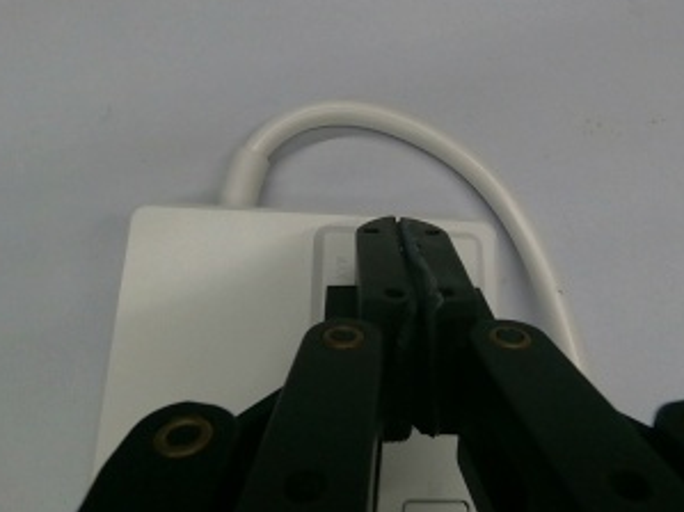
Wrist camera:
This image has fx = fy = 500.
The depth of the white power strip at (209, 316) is 109 millimeters.
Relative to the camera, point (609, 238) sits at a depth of 145 millimeters.
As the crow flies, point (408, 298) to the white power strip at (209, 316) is 49 millimeters.
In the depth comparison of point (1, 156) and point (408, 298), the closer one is point (408, 298).
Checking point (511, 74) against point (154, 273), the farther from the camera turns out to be point (511, 74).
